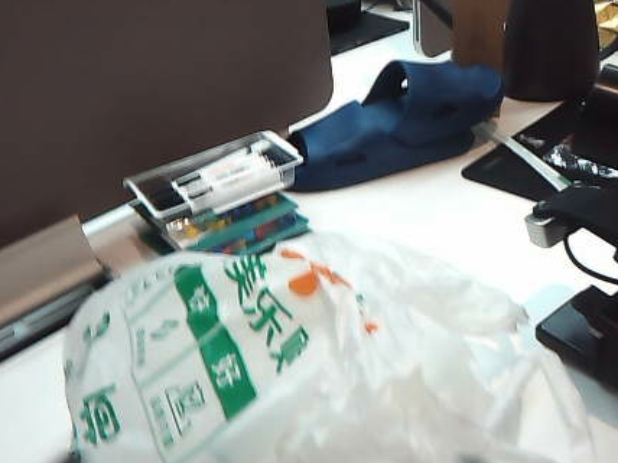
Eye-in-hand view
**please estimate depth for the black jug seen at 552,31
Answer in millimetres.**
roughly 889 mm

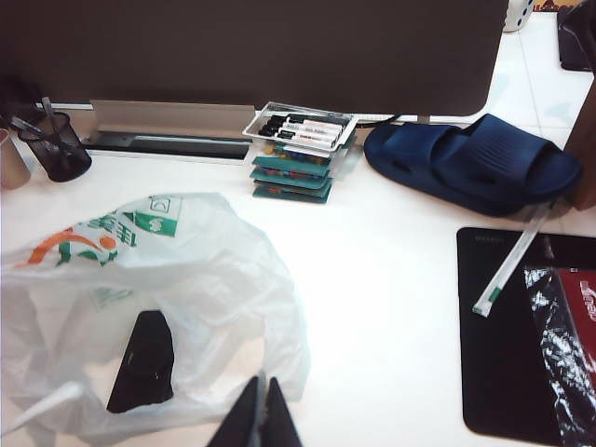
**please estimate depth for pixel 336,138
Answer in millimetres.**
roughly 684 mm

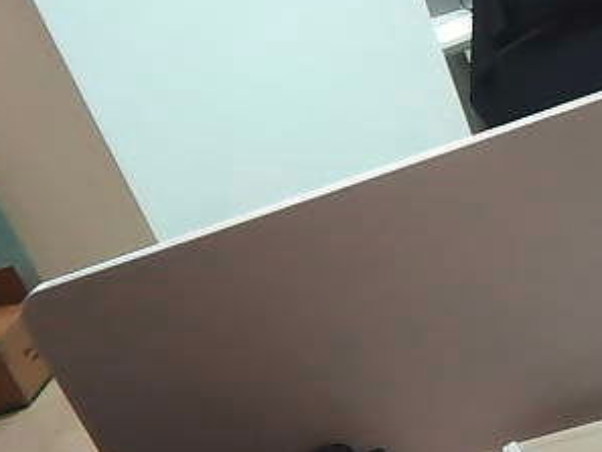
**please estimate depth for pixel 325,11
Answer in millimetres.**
roughly 2308 mm

